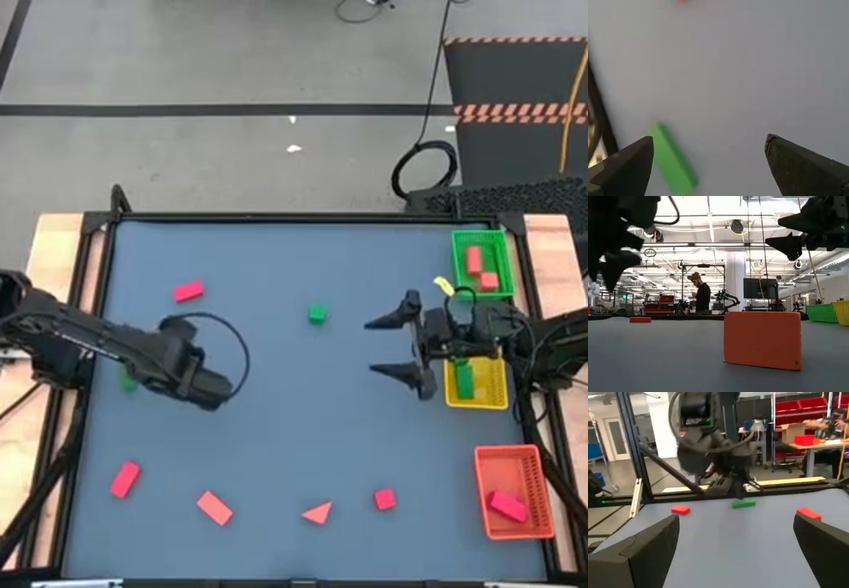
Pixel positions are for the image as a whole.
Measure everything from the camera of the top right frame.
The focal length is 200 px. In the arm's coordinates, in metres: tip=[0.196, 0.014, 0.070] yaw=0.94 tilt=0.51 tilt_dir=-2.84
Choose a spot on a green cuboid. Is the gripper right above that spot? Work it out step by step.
Green cuboid: at (671, 160)
Where the gripper would land: (736, 128)
Offset right in the picture ≈ -0.063 m
Offset up in the picture ≈ -0.036 m
Picture right, in the arm's axes = (cos(yaw), sin(yaw)) = (cos(0.94), sin(0.94)) = (0.590, 0.808)
Picture up, in the arm's axes = (-sin(yaw), cos(yaw)) = (-0.808, 0.590)
Move = offset right * picture right + offset up * picture up = -0.063 * (0.590, 0.808) + (-0.036) * (-0.808, 0.590) = (-0.008, -0.072) m
Goal = tip + move = (0.196, 0.014) + (-0.008, -0.072) = (0.188, -0.058) m
Length of the move = sqrt((-0.008)^2 + (-0.072)^2) = 0.072 m
Lined up (within 0.02 m)? 0.072 >= 0.02, so no
